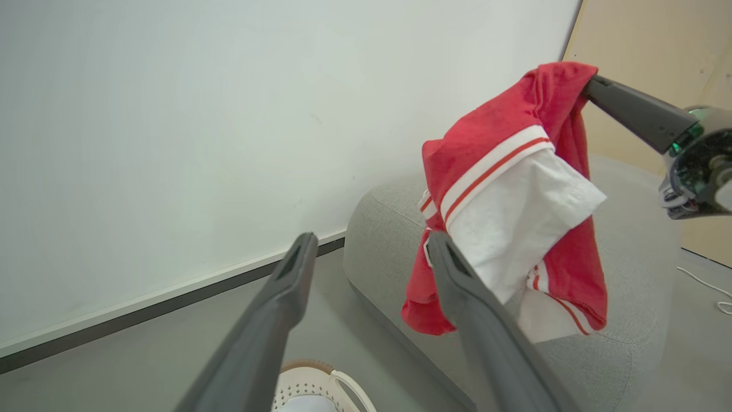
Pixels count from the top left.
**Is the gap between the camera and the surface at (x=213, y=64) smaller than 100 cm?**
yes

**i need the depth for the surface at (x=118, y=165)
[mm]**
It's 490 mm away.

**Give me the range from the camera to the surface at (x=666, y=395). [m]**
It's 0.554 m away.

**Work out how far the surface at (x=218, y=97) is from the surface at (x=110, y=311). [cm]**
Close to 51.2 cm.

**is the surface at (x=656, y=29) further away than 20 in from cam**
yes

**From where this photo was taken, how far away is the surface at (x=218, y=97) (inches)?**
Roughly 21.5 in.

